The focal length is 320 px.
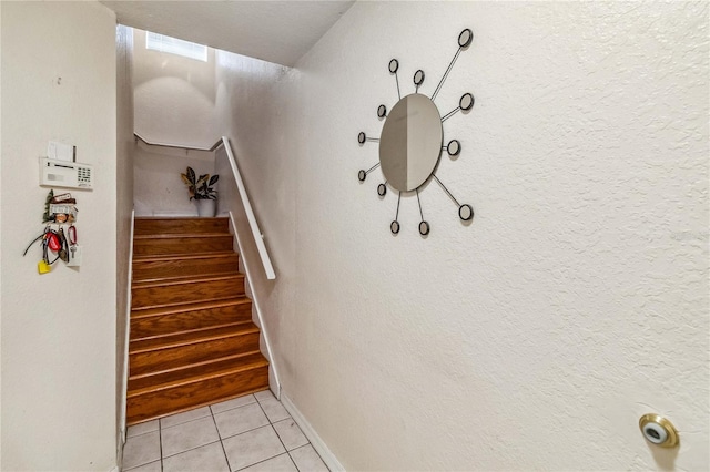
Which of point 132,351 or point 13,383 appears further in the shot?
point 132,351

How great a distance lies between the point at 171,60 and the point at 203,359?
12.6 feet

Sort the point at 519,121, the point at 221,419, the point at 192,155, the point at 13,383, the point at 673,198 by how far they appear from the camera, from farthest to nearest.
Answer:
the point at 192,155, the point at 221,419, the point at 13,383, the point at 519,121, the point at 673,198

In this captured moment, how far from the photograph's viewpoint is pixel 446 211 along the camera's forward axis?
3.20 feet

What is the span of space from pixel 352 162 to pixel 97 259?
49.6 inches

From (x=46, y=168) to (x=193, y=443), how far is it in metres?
1.62

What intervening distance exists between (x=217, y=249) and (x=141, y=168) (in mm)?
1703

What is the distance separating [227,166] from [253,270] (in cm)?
155

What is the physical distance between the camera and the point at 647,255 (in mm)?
582

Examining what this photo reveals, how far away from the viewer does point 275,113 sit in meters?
2.29

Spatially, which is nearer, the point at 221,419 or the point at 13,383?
the point at 13,383

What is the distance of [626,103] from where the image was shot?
0.60 metres

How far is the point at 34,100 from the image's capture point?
124 cm

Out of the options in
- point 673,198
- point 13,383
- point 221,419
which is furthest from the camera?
point 221,419

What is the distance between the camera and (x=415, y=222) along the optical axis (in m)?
1.09

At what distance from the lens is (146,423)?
204cm

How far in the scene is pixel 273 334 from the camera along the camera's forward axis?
238 cm

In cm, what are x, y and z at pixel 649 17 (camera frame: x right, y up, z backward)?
(54, 40, -58)

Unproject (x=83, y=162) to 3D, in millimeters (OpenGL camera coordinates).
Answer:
(-1188, 323, -1385)

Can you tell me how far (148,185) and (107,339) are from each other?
9.98ft

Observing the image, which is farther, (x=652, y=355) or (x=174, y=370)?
(x=174, y=370)

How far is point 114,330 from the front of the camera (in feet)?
5.02

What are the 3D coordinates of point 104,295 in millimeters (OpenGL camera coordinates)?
(-1180, -280, -1491)
